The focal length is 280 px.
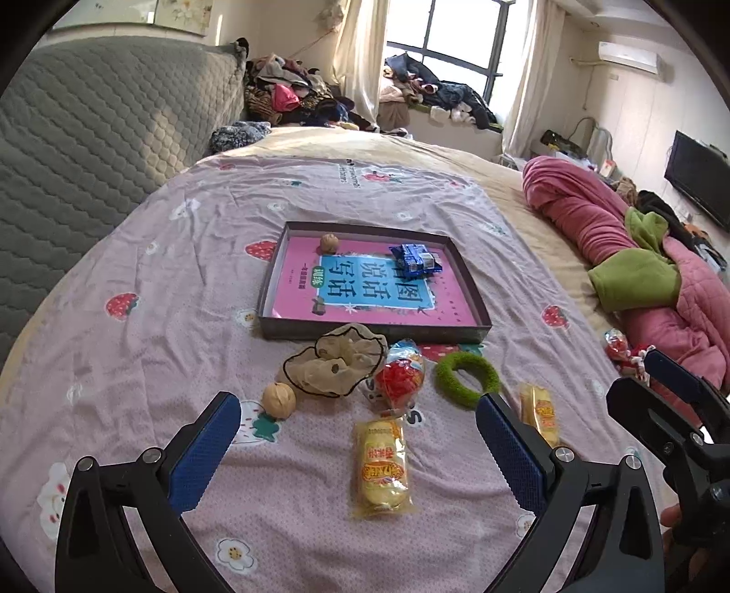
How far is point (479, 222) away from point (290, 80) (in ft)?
5.464

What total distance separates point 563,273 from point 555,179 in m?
0.415

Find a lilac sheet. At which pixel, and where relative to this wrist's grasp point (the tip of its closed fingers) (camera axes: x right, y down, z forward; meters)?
[136,347], offset (-0.281, 0.009, 0.139)

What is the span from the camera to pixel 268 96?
4.215ft

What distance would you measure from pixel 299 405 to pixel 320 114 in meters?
1.889

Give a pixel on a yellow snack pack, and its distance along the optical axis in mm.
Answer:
[383,465], 212 mm

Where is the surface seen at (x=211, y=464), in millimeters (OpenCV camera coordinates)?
(-52, 53, 78)

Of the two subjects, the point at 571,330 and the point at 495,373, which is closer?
the point at 495,373

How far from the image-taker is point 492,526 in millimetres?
187

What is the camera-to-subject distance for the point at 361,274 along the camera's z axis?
1.430ft

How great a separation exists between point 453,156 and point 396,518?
1.543 metres

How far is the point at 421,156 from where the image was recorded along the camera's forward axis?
1.137 meters

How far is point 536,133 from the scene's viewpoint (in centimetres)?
220.1

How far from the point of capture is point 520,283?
48.2 centimetres

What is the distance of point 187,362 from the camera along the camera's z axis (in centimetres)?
28.0

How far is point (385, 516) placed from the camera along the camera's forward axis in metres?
0.197

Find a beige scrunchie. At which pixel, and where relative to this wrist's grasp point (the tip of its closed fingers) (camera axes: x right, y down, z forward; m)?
[339,367], offset (-0.019, 0.015, 0.122)

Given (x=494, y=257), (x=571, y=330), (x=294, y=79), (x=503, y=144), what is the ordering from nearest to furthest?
1. (x=571, y=330)
2. (x=494, y=257)
3. (x=294, y=79)
4. (x=503, y=144)

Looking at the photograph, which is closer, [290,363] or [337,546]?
[337,546]

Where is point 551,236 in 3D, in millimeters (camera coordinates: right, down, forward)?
(602, -241, 719)
